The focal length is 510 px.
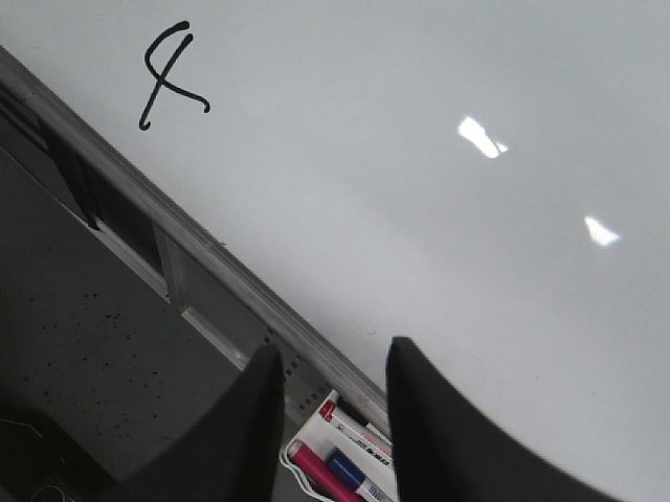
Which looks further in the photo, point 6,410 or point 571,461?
point 6,410

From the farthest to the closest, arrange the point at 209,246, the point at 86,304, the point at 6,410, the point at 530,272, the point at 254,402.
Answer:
the point at 86,304, the point at 6,410, the point at 209,246, the point at 530,272, the point at 254,402

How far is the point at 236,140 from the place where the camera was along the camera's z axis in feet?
0.96

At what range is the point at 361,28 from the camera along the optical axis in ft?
0.83

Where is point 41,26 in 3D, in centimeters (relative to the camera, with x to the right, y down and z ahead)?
(-18.7, -13.4, 32.4)

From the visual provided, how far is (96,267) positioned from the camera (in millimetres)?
1132

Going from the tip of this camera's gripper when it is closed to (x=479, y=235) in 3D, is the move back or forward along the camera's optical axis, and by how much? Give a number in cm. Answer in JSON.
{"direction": "forward", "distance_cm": 13.9}

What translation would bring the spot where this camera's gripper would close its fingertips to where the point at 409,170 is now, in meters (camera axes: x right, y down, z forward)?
(0.035, -0.067, 0.144)

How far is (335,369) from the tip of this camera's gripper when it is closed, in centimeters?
19.2

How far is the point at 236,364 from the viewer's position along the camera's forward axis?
69.1 centimetres

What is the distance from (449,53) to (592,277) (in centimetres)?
12.4

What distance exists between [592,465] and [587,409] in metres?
0.03

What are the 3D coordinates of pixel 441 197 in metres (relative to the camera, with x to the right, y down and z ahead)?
(0.051, -0.022, 0.258)

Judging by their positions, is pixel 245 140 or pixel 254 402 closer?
pixel 254 402

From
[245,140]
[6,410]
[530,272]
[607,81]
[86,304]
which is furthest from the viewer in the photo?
[86,304]

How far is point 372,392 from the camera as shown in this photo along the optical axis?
30.0cm

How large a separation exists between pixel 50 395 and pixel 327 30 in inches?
40.80

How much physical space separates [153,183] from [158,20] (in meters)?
0.10

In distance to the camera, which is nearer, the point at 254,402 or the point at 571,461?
the point at 254,402

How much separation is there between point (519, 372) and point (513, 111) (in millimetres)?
131

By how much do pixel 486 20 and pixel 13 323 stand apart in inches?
45.41

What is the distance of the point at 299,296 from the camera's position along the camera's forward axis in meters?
0.30

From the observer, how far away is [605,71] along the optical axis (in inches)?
8.63

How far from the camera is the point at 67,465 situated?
0.86m

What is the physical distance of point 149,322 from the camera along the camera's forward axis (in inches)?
43.06

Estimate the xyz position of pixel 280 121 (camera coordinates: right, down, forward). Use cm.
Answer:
(-3.3, -6.5, 28.1)

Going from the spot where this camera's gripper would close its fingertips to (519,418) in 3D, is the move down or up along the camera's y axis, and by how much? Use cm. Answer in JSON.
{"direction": "down", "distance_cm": 6.2}
